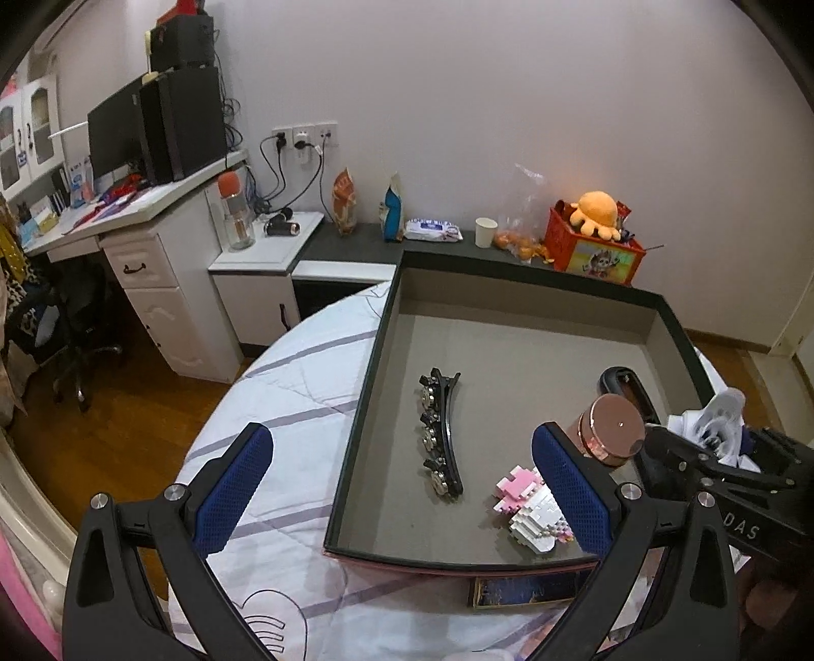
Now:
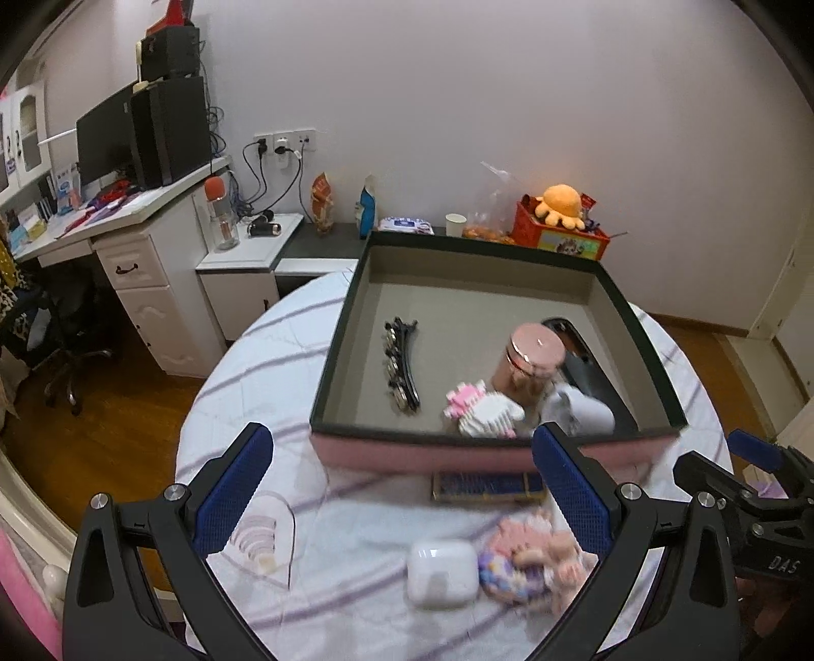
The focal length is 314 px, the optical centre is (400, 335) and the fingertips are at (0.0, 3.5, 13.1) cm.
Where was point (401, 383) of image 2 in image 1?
[440, 464]
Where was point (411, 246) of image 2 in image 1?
[449, 270]
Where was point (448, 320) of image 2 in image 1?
[494, 367]
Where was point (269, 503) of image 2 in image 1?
[276, 601]
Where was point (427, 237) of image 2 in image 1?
[466, 258]
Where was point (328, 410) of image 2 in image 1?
[348, 506]
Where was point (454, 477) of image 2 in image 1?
[498, 583]
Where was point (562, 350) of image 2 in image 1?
[639, 427]
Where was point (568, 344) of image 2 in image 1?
[631, 400]
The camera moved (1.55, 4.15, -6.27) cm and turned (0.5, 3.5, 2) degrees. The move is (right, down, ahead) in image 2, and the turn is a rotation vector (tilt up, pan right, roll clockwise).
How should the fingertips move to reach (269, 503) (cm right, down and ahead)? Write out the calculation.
In image 1: (276, 601)
Lens distortion: too large to triangulate
Depth ≈ 17.5 cm
Right of the camera ≈ -8.7 cm
Down from the camera ≈ 11.3 cm
Offset = (right, down, depth) − fingertips = (-8.7, 11.3, 17.5) − (0.0, 3.5, 13.1) = (-8.7, 7.8, 4.4) cm
If I closed now, would that point be between the fingertips? no
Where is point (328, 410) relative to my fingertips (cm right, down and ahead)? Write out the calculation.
In image 1: (348, 506)
Lens distortion: too large to triangulate
Depth ≈ 19.6 cm
Right of the camera ≈ -4.6 cm
Down from the camera ≈ 4.9 cm
Offset = (right, down, depth) − fingertips = (-4.6, 4.9, 19.6) − (0.0, 3.5, 13.1) = (-4.6, 1.4, 6.5) cm
If I closed now, would that point be between the fingertips? no
